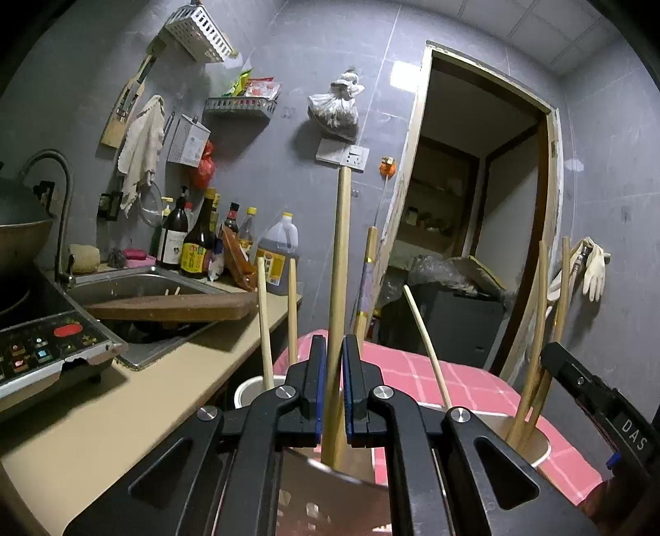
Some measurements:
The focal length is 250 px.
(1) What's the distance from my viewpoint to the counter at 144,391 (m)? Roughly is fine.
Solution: about 0.20 m
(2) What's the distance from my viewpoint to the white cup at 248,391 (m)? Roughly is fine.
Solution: about 0.11 m
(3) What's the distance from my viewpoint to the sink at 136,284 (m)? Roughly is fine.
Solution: about 0.54 m
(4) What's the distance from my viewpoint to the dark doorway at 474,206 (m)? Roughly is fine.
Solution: about 1.85 m
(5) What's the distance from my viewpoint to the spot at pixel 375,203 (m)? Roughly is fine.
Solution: about 0.81 m
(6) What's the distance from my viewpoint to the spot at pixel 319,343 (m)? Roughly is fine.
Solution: about 0.12 m
